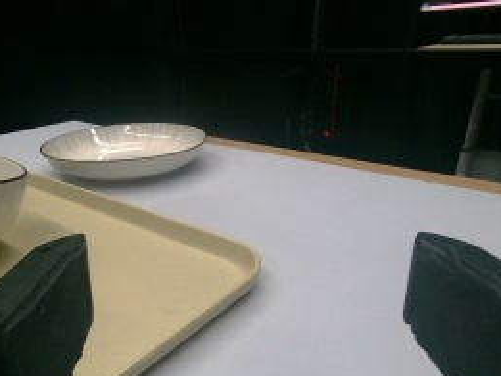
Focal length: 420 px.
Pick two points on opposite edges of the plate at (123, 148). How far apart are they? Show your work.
Physical span ≈ 16.7 cm
Edges: (41, 151), (200, 151)
Apparent span = 200 - 41 = 159 px
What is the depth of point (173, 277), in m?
0.25
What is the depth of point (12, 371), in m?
0.06
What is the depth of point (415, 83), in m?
1.59
